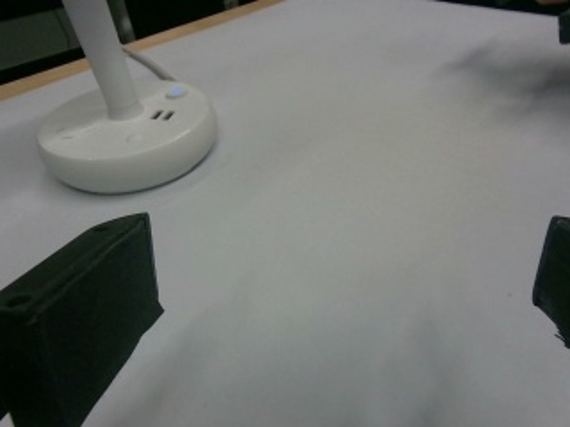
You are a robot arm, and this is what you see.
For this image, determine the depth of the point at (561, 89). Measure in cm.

33.4cm

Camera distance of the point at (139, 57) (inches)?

17.1in

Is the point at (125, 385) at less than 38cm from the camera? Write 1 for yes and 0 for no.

1

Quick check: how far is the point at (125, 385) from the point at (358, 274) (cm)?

11.5cm

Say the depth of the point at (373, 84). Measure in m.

0.362m

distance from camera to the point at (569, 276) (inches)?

3.0in

